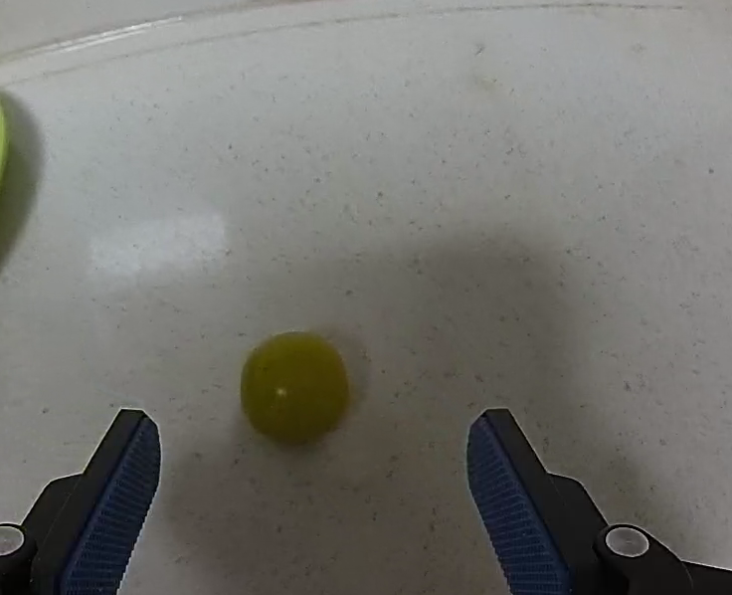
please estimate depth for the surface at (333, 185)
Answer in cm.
22.0 centimeters

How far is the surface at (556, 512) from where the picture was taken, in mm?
86 millimeters

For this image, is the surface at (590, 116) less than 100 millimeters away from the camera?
no

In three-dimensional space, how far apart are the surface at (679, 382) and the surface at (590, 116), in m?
0.127 meters

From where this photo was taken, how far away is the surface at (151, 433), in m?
0.110 meters

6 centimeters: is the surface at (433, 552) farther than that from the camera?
yes

